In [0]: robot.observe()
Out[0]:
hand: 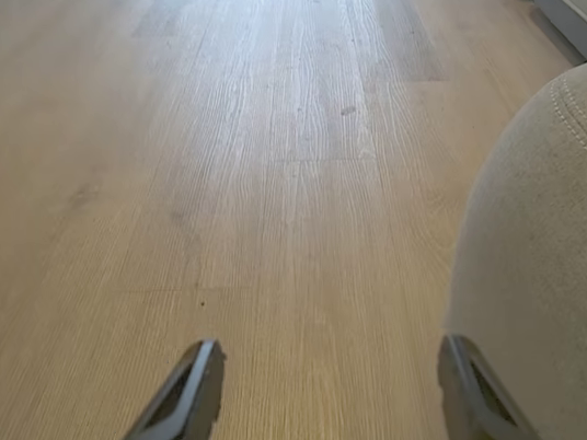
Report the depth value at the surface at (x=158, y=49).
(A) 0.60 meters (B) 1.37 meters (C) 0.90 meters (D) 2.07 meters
B

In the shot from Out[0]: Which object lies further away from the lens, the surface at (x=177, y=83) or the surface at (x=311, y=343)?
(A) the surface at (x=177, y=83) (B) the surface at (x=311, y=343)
A

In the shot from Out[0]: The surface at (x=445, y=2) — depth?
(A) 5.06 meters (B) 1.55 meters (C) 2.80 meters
B

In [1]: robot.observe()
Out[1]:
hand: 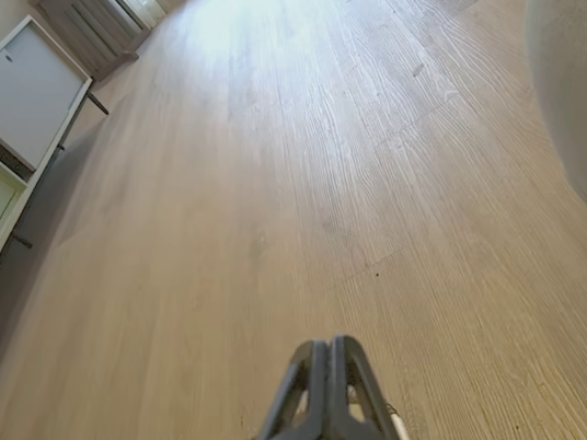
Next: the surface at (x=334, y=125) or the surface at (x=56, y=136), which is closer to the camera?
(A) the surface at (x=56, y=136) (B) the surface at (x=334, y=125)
B

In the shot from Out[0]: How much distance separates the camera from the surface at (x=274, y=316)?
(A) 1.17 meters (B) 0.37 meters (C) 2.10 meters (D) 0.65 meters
D

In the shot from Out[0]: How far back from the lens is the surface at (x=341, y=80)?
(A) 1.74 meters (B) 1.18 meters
B

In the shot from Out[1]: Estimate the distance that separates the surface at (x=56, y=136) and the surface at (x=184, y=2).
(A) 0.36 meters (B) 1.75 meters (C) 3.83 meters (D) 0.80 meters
B

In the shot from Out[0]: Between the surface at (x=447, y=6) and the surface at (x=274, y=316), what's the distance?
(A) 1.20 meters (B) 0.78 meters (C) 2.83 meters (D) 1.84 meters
A

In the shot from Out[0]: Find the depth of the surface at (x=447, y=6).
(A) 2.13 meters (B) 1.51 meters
B

